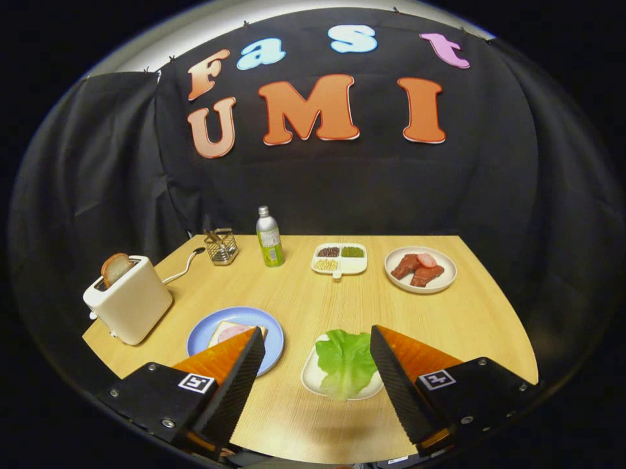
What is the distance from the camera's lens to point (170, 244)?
1.098 m

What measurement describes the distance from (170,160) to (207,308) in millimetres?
1044

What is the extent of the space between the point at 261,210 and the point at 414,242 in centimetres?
51.1

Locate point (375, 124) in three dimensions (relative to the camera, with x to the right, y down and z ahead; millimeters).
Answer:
(216, -448, 637)

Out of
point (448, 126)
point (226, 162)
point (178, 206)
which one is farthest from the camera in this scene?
point (178, 206)

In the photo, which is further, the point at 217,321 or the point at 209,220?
the point at 209,220

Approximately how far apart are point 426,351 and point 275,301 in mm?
448

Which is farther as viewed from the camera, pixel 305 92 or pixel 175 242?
pixel 175 242

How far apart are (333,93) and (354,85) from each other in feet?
0.281

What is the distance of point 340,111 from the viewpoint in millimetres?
640

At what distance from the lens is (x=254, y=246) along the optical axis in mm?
771

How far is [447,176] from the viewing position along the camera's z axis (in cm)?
64.7

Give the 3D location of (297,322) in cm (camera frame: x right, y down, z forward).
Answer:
(-3.4, 21.6, 42.2)

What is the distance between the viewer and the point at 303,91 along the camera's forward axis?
63.1cm

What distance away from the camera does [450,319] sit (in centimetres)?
35.1

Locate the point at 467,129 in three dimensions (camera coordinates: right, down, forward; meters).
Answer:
(0.568, -0.461, 0.546)

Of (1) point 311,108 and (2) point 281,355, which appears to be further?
(1) point 311,108

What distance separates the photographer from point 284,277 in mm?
585

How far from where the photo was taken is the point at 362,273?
555mm

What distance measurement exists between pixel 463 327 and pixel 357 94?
2.814 feet

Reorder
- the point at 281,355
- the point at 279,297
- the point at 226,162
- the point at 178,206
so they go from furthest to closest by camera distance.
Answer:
the point at 178,206, the point at 226,162, the point at 279,297, the point at 281,355

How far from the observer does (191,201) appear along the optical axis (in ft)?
3.558

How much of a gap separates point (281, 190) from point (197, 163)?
0.520 metres
